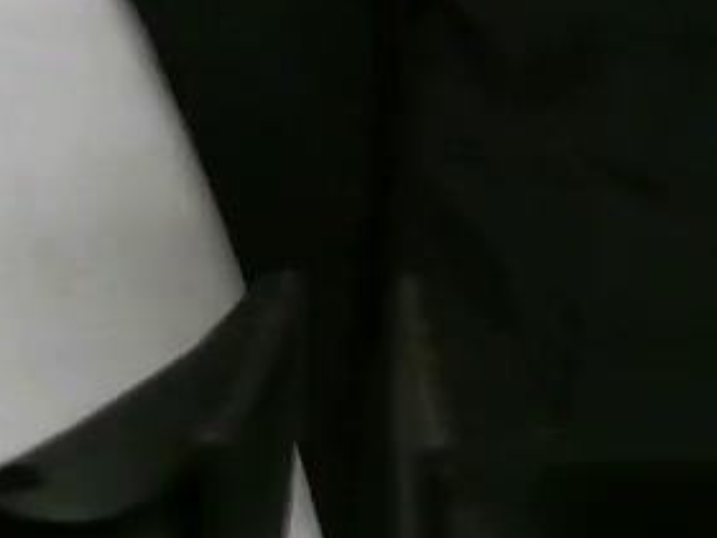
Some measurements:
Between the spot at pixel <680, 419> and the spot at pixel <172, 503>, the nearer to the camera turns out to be the spot at pixel <172, 503>.
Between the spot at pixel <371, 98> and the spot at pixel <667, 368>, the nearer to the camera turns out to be the spot at pixel <371, 98>.
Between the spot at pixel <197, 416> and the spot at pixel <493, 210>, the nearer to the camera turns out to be the spot at pixel <197, 416>.
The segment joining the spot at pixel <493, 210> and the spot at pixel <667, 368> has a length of 63 millimetres.
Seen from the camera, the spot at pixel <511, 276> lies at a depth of 233 millimetres.
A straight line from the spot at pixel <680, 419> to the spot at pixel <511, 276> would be 61 millimetres long.
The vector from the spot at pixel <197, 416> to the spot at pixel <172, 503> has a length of 23 millimetres.
